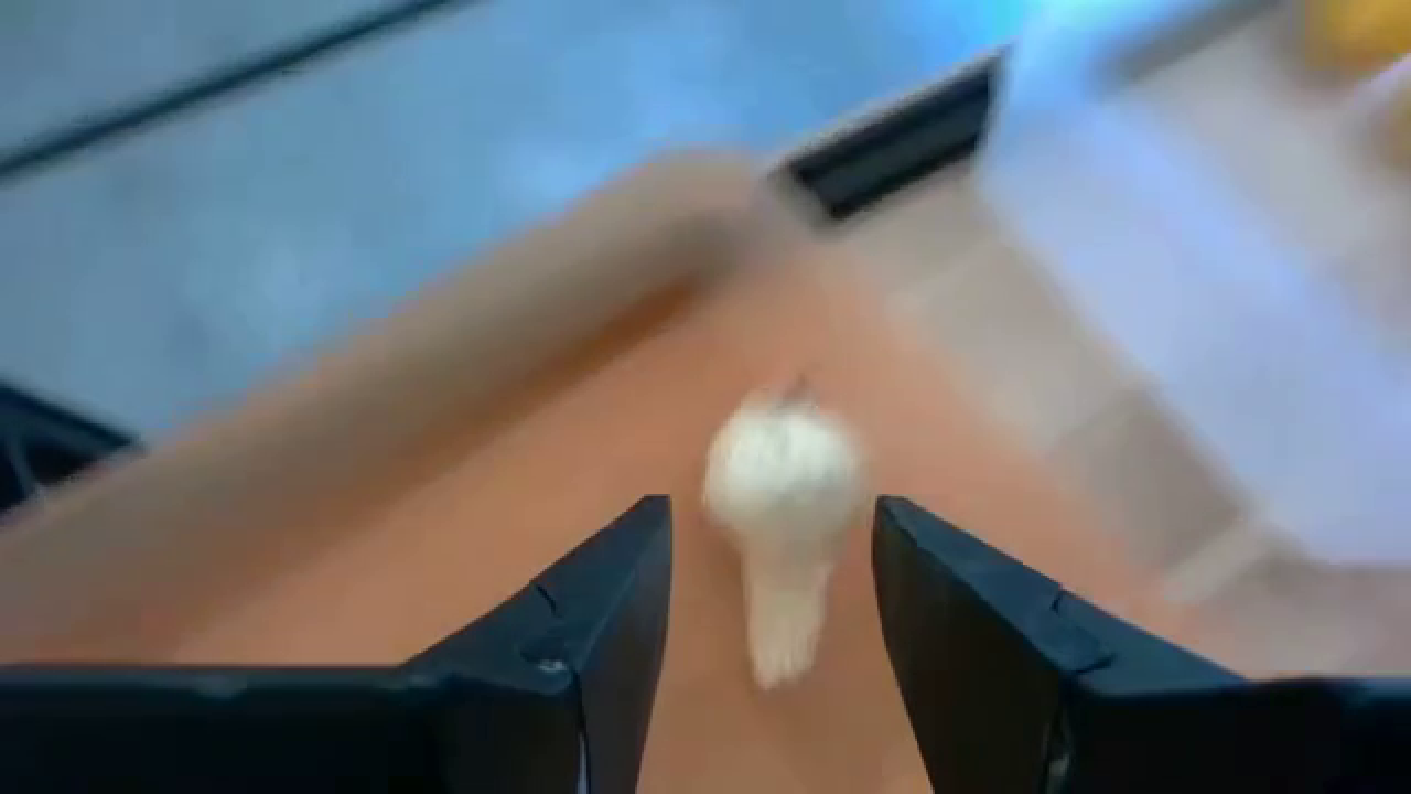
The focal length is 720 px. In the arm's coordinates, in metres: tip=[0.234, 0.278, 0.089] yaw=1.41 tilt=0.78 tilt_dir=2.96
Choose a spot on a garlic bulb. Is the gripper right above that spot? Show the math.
Garlic bulb: at (783, 497)
Where the gripper would land: (747, 610)
Gap right in the image ≈ 0.007 m
Gap up in the image ≈ 0.023 m
Image right, in the arm's axes = (cos(yaw), sin(yaw)) = (cos(1.41), sin(1.41)) = (0.160, 0.987)
Image up, in the arm's axes = (-sin(yaw), cos(yaw)) = (-0.987, 0.160)
Move = gap right * image right + gap up * image up = 0.007 * (0.160, 0.987) + 0.023 * (-0.987, 0.160) = (-0.022, 0.011) m
Target = tip + move = (0.234, 0.278) + (-0.022, 0.011) = (0.212, 0.289) m
Distance to move = sqrt((-0.022)^2 + 0.011^2) = 0.025 m
Lined up (within 0.02 m)? 0.025 >= 0.02, so no
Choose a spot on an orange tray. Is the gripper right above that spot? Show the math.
Orange tray: at (444, 554)
Where the gripper would land: (747, 610)
Gap right in the image ≈ -0.082 m
Gap up in the image ≈ 0.015 m
Image right, in the arm's axes = (cos(yaw), sin(yaw)) = (cos(1.41), sin(1.41)) = (0.160, 0.987)
Image up, in the arm's axes = (-sin(yaw), cos(yaw)) = (-0.987, 0.160)
Move = gap right * image right + gap up * image up = -0.082 * (0.160, 0.987) + 0.015 * (-0.987, 0.160) = (-0.028, -0.079) m
Target = tip + move = (0.234, 0.278) + (-0.028, -0.079) = (0.206, 0.199) m
Distance to move = sqrt((-0.028)^2 + (-0.079)^2) = 0.084 m
Lined up (within 0.02 m)? 0.084 >= 0.02, so no
